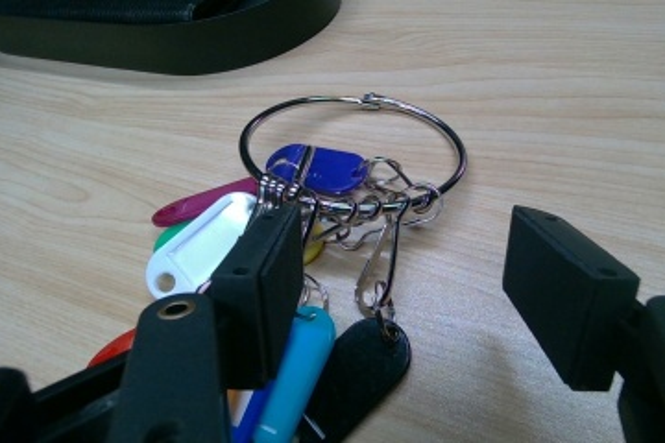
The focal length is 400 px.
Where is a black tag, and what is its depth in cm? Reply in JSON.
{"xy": [366, 368], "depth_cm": 11.2}
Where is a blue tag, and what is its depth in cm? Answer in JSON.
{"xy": [338, 170], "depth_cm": 15.8}
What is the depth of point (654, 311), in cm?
6.4
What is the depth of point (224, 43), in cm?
21.9
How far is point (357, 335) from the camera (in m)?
0.117
